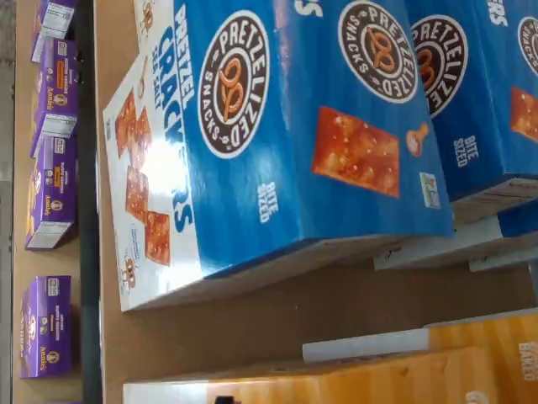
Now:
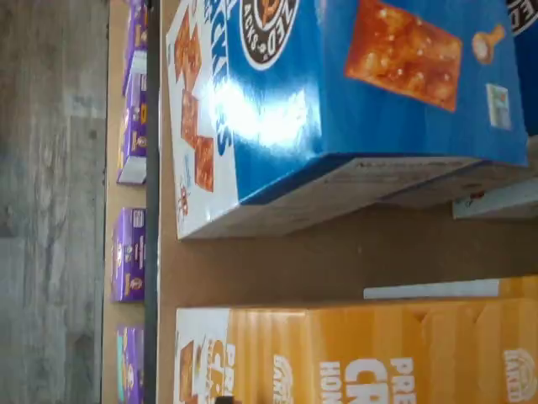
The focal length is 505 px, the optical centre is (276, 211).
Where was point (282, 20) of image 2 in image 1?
[246, 119]
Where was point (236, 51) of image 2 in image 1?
[195, 139]
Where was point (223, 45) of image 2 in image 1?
[179, 131]
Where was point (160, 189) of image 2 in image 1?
[101, 262]
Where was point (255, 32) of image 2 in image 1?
[215, 124]
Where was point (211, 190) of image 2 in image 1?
[167, 264]
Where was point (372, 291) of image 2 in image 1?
[314, 347]
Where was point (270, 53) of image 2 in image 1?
[234, 145]
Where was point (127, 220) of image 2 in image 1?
[41, 289]
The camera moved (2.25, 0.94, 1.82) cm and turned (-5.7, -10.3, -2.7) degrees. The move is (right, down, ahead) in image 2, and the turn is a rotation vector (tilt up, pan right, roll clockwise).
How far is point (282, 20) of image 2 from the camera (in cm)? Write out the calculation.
In image 1: (246, 119)
Lens distortion: small
Without the rotation = (246, 119) rotated by (5.7, 10.3, 2.7) degrees = (343, 66)
Parallax in x = 343 - 282 = 61 px
Pixels from centre = 343 - 276 = 67 px
Depth = (focal length * move right - pixels from centre * move ahead) / parallax = (505 * 2.25 - 67 * 1.82) / 61 = (1136.25 - 121.94) / 61 = 1014.31 / 61 = 16.6 cm
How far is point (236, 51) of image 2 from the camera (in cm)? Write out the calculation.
In image 1: (195, 139)
Lens distortion: small
Without the rotation = (195, 139) rotated by (5.7, 10.3, 2.7) degrees = (291, 86)
Parallax in x = 291 - 236 = 55 px
Pixels from centre = 291 - 276 = 15 px
Depth = (focal length * move right - pixels from centre * move ahead) / parallax = (505 * 2.25 - 15 * 1.82) / 55 = (1136.25 - 27.3) / 55 = 1108.95 / 55 = 20.2 cm
